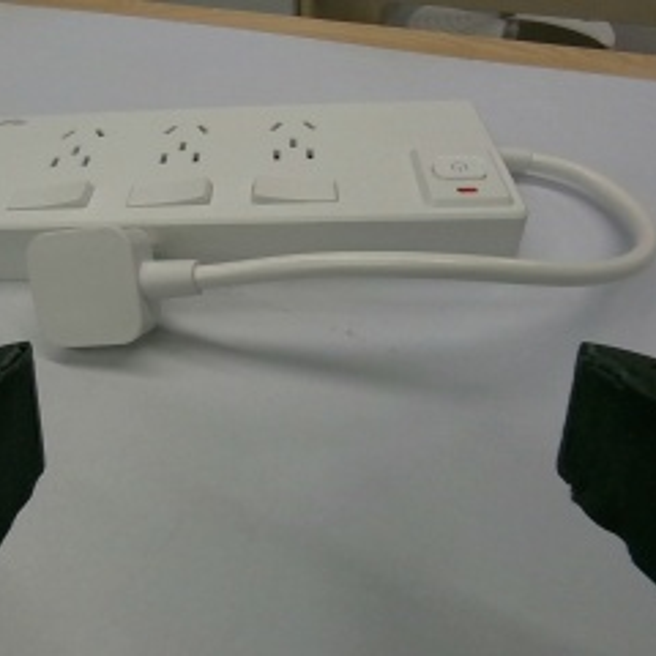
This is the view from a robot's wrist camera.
In the camera's view, should the gripper head right or left to get from the plug at x=99, y=280 to the power strip at x=244, y=181?

Right

In the camera image, which way does the gripper travel when it goes straight from the power strip at x=244, y=181 over to the plug at x=99, y=280: right or left?

Left

